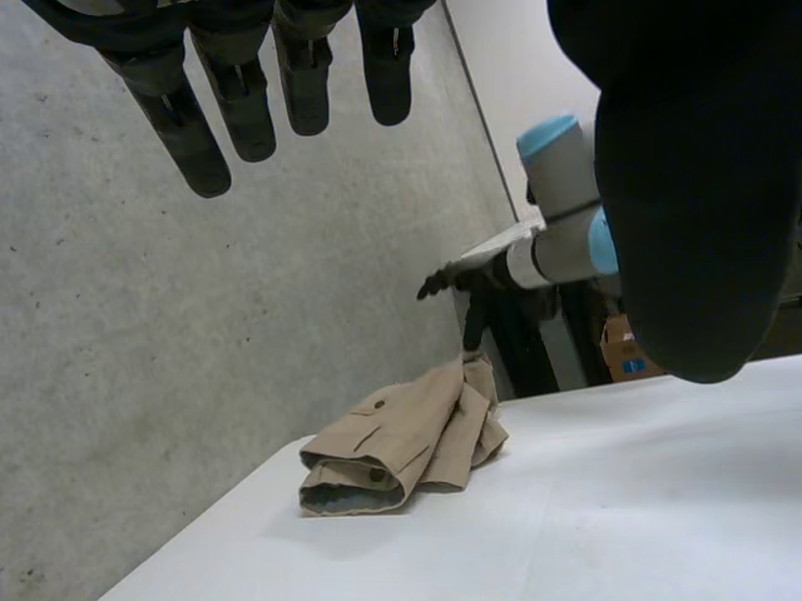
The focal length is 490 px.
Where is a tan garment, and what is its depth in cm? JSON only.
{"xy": [424, 431], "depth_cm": 55.2}
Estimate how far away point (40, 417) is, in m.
0.600
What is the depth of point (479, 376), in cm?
64.9
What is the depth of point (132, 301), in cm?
73.8
